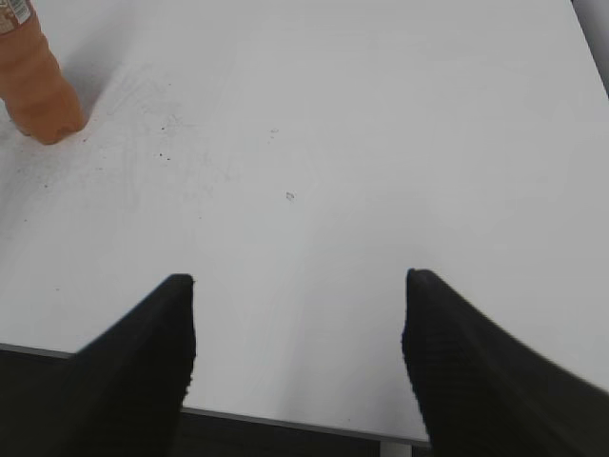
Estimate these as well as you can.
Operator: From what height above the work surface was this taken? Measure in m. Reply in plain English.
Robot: The lens's height over the work surface is 0.33 metres.
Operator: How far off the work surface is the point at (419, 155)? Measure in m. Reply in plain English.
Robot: Relative to the work surface, the height of the point at (419, 155) is 0.00 metres.
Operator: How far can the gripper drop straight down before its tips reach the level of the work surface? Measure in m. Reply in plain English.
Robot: To bring its tips level with the work surface, the hand must descend 0.21 metres.
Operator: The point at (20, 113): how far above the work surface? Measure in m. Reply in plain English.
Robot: Relative to the work surface, the height of the point at (20, 113) is 0.04 metres.
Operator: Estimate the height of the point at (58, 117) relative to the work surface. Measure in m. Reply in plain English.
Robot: Relative to the work surface, the height of the point at (58, 117) is 0.02 metres.
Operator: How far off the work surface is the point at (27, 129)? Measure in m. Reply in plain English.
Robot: Relative to the work surface, the height of the point at (27, 129) is 0.02 metres.
